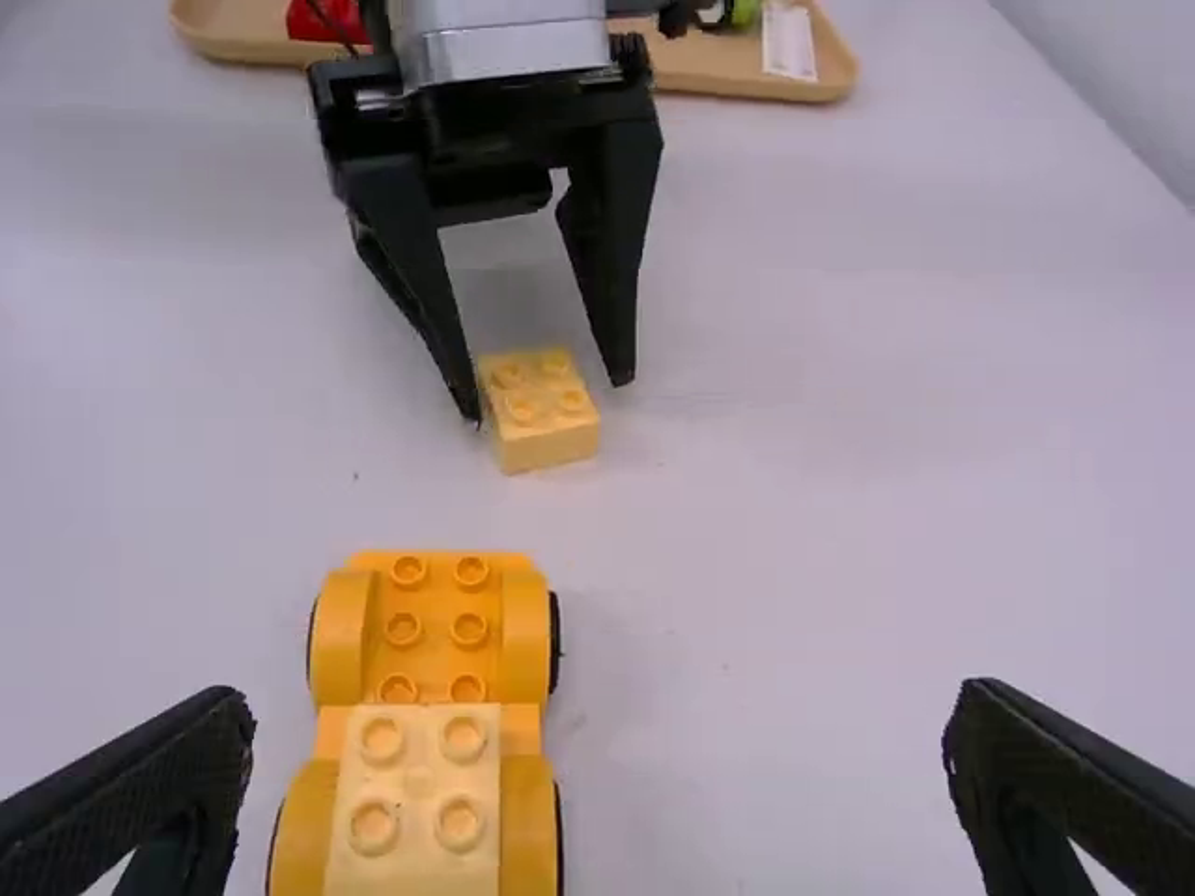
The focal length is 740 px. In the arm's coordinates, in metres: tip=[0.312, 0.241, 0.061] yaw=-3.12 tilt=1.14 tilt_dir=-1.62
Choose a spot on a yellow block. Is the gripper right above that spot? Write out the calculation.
Yellow block: at (546, 415)
Where the gripper would land: (556, 840)
Error right in the picture ≈ -0.007 m
Error up in the picture ≈ 0.125 m
Picture right, in the arm's axes = (cos(yaw), sin(yaw)) = (cos(-3.12), sin(-3.12)) = (-1.000, -0.022)
Picture up, in the arm's axes = (-sin(yaw), cos(yaw)) = (0.022, -1.000)
Move = error right · picture right + error up · picture up = -0.007 · (-1.000, -0.022) + 0.125 · (0.022, -1.000) = (0.010, -0.125) m
Target = tip + move = (0.312, 0.241) + (0.010, -0.125) = (0.322, 0.116) m
Distance to move = √(0.010² + (-0.125)²) = 0.125 m
Lined up (within 0.02 m)? 0.125 ≥ 0.02, so no
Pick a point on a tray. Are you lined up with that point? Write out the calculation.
Tray: at (221, 28)
Where the gripper would land: (556, 840)
Error right in the picture ≈ -0.192 m
Error up in the picture ≈ 0.385 m
Picture right, in the arm's axes = (cos(yaw), sin(yaw)) = (cos(-3.12), sin(-3.12)) = (-1.000, -0.022)
Picture up, in the arm's axes = (-sin(yaw), cos(yaw)) = (0.022, -1.000)
Move = error right · picture right + error up · picture up = -0.192 · (-1.000, -0.022) + 0.385 · (0.022, -1.000) = (0.200, -0.381) m
Target = tip + move = (0.312, 0.241) + (0.200, -0.381) = (0.512, -0.140) m
Distance to move = √(0.200² + (-0.381)²) = 0.430 m
Lined up (within 0.02 m)? 0.430 ≥ 0.02, so no
